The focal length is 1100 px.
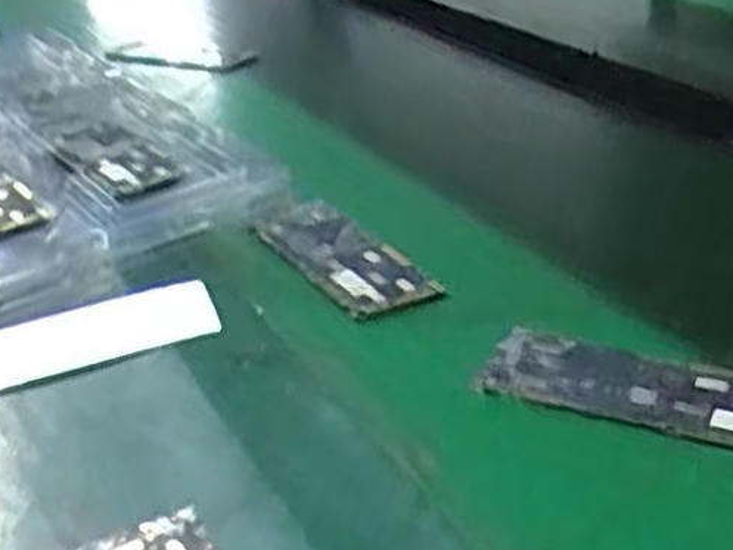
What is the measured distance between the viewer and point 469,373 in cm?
40.9

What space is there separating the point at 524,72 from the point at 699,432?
1.439 feet

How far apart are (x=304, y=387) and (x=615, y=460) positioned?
4.40 inches

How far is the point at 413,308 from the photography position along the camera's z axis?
17.70 inches

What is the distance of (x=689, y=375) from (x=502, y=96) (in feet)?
1.397

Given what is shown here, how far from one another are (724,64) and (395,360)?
31.58 inches

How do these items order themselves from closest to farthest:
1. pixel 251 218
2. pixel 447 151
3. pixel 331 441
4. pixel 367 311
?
1. pixel 331 441
2. pixel 367 311
3. pixel 251 218
4. pixel 447 151

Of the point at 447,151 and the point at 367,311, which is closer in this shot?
the point at 367,311

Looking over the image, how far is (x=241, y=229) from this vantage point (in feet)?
1.737

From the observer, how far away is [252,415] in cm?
38.1

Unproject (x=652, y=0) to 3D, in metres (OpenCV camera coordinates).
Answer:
(0.298, -0.286, 1.144)

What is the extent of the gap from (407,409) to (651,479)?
0.285 ft

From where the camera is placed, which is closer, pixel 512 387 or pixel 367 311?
pixel 512 387

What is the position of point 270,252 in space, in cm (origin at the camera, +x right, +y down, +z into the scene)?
(-4.5, -1.0, 51.1)

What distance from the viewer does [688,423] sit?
1.227ft

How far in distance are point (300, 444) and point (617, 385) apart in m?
0.117

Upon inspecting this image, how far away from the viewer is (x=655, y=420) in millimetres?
378

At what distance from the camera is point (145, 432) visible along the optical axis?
14.93 inches

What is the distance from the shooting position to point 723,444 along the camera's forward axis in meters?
0.364

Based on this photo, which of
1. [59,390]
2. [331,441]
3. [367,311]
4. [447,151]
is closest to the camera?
[331,441]

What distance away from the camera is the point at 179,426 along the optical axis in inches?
14.94

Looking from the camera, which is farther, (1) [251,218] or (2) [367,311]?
(1) [251,218]

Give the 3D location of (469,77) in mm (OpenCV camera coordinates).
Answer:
(75, -143, 794)
